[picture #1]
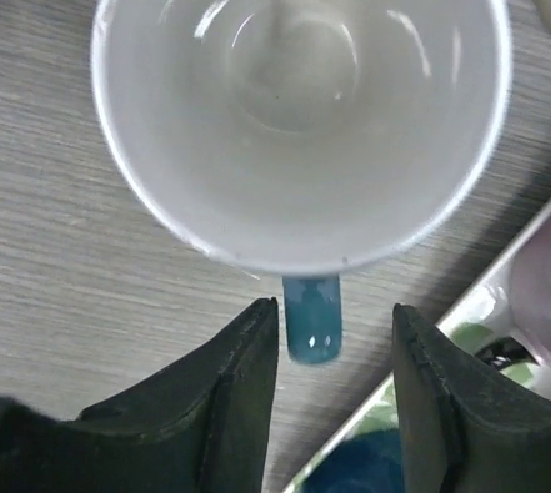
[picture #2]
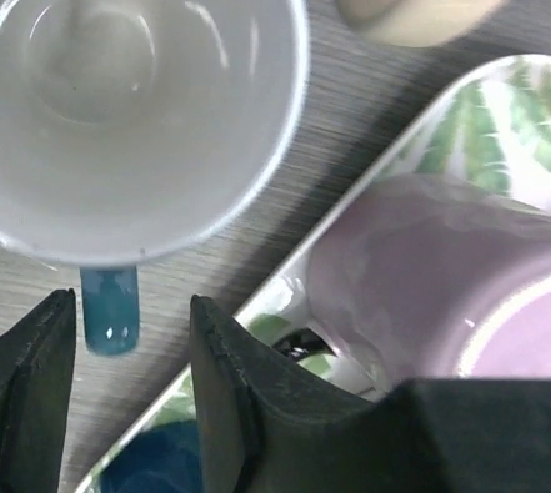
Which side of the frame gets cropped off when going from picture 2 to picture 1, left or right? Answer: right
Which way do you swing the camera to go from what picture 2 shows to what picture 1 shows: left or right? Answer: left
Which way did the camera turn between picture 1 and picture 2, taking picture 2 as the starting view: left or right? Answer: left
